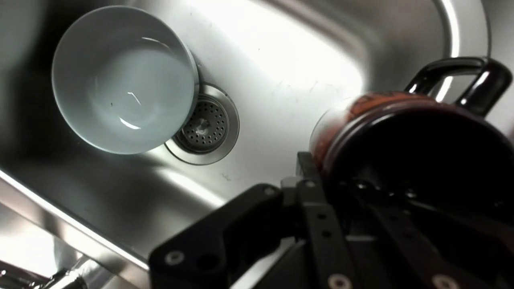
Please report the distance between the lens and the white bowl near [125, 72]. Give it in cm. approximately 41.1 cm
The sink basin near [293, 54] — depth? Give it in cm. approximately 38.5 cm
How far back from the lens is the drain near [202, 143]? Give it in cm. approximately 41.4 cm
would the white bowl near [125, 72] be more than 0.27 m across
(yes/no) no
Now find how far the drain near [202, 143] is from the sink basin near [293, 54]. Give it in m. approximately 0.172 m
